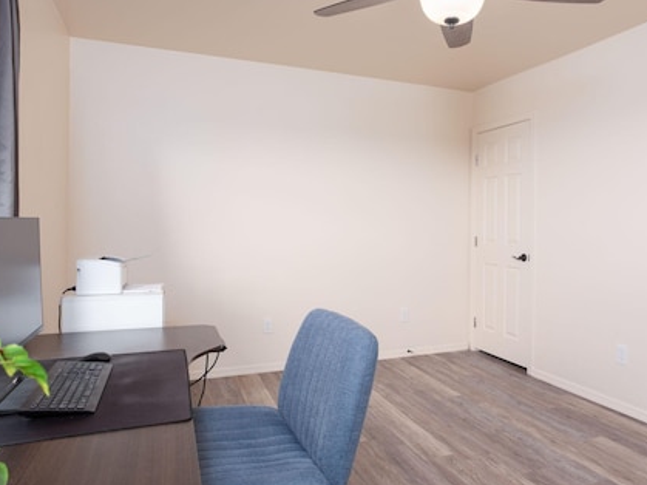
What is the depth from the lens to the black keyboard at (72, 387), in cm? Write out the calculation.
Edge pixels: (20, 411), (112, 364)
Physical size across the line of sight ≈ 27.1 cm
Size in the image = √((112 − 20)² + (411 − 364)²) = 103 px
Focal length ≈ 490 px
Distance from the camera = focal length × physical size / size in the image = 490 × 27.1 / 103 = 128.9 cm
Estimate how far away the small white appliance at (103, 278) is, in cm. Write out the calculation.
Edge pixels: (75, 277), (125, 277)
Physical size across the line of sight ≈ 22.2 cm
Size in the image = 125 − 75 = 50 px
Distance from the camera = focal length × physical size / size in the image = 490 × 22.2 / 50 = 217.6 cm
